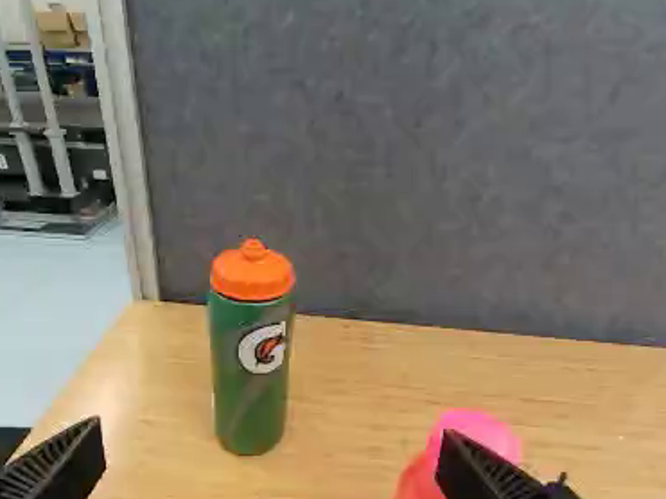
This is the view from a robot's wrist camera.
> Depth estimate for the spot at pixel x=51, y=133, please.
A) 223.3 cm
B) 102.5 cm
A) 223.3 cm
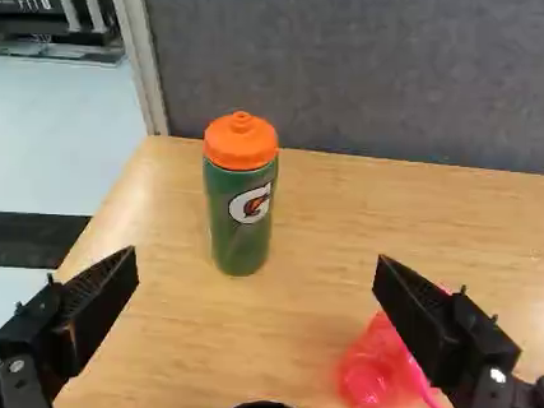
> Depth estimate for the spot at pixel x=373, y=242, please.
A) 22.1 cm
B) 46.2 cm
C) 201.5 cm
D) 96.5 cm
B) 46.2 cm
